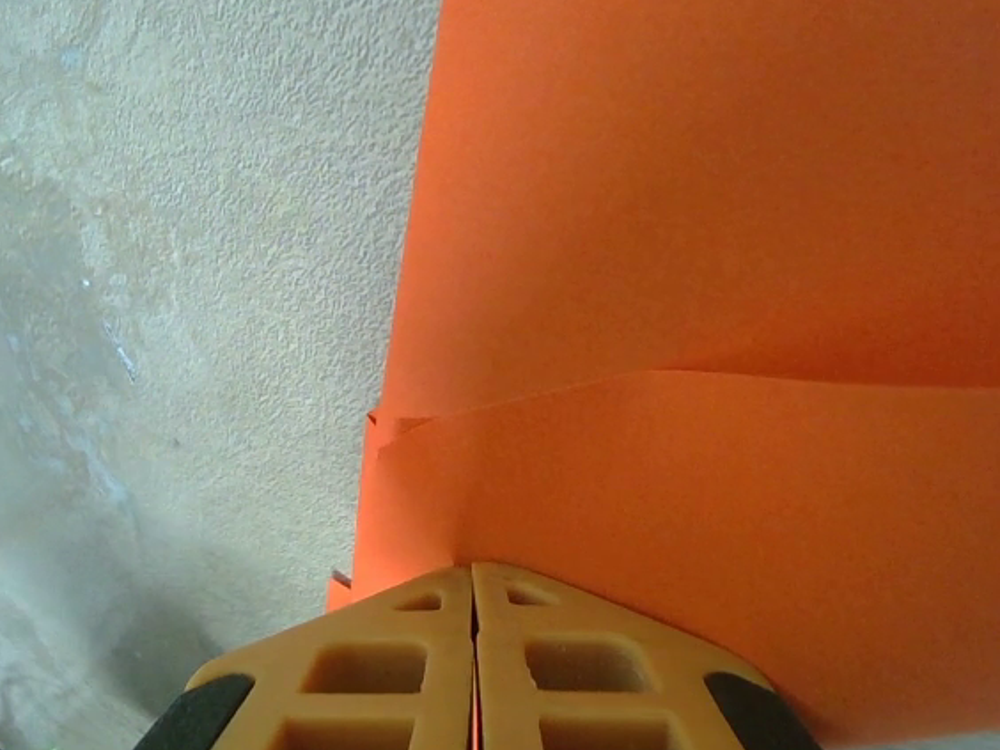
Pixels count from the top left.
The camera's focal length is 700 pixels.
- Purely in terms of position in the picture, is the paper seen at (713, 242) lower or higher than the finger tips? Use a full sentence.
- The paper seen at (713, 242) is higher in the picture.
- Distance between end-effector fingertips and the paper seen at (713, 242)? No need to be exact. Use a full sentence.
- Right now, the paper seen at (713, 242) is 6 cm from the gripper tips.
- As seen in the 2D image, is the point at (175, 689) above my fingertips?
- No.
